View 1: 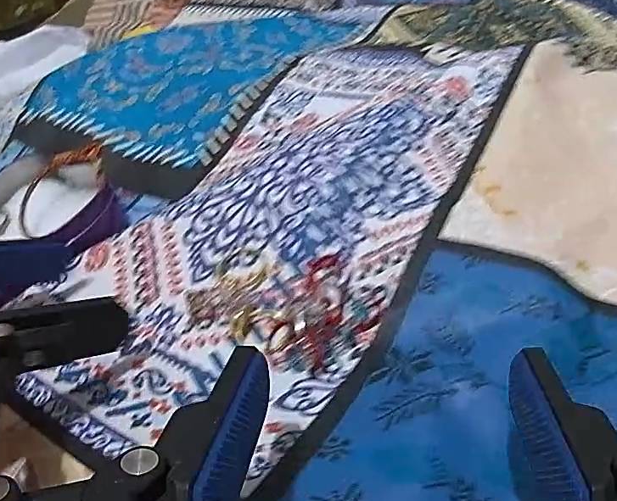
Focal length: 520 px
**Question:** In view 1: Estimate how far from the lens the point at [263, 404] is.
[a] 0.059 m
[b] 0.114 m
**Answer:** b

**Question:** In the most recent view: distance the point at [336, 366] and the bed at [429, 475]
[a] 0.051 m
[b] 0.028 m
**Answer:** a

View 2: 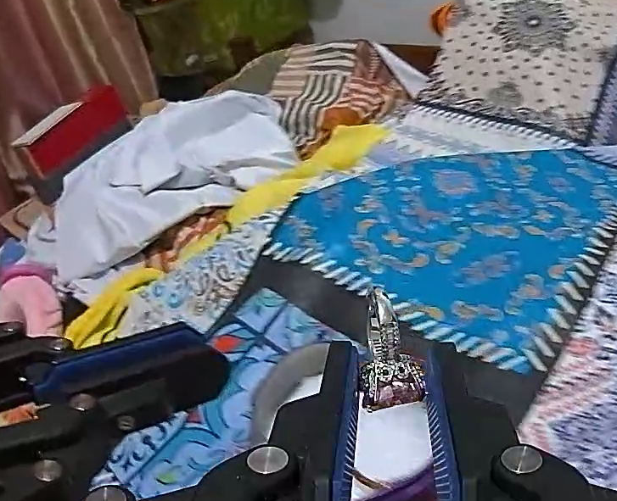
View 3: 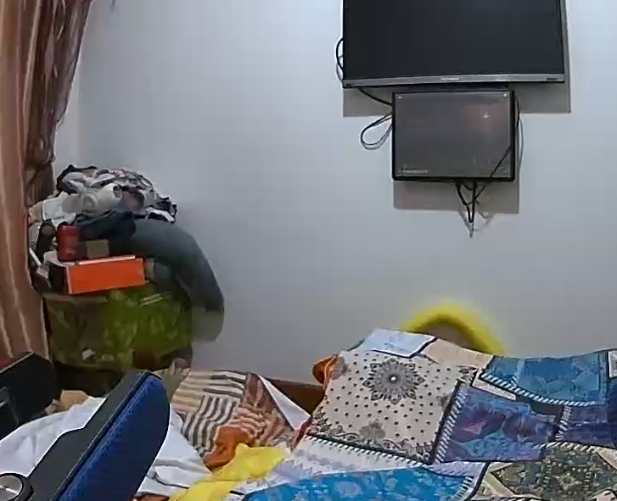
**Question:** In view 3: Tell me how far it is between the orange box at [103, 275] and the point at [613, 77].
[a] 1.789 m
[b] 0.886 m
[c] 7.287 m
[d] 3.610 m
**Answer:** a

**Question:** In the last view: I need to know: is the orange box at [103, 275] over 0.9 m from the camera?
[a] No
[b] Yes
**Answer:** b

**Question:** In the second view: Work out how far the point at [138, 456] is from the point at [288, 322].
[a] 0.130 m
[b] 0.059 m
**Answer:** a

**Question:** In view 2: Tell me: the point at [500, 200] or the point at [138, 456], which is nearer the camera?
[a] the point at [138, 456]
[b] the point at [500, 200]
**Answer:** a

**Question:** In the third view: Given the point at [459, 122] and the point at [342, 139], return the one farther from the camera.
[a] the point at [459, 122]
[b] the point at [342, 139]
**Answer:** b

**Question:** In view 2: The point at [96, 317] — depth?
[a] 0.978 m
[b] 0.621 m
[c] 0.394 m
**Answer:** b

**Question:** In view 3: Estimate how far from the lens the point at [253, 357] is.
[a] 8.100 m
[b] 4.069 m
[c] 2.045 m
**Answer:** c

